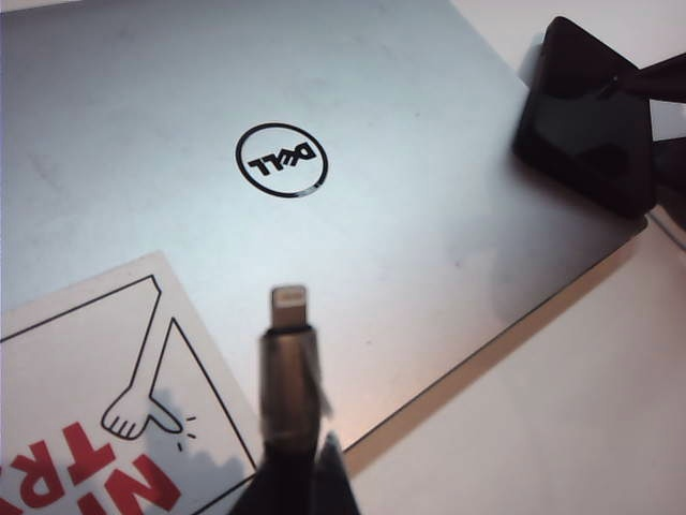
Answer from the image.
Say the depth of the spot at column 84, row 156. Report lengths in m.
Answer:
About 0.19 metres.
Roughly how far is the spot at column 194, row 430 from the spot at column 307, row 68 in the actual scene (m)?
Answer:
About 0.18 metres.
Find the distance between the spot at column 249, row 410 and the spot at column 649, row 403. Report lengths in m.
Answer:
About 0.19 metres.
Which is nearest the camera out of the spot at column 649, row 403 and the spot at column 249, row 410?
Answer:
The spot at column 249, row 410.
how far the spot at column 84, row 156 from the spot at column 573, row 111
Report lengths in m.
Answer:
About 0.25 metres.
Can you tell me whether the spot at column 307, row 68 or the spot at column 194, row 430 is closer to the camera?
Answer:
The spot at column 194, row 430.
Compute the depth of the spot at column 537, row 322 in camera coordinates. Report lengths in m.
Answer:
About 0.23 metres.
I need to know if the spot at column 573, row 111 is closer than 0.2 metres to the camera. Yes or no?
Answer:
No.
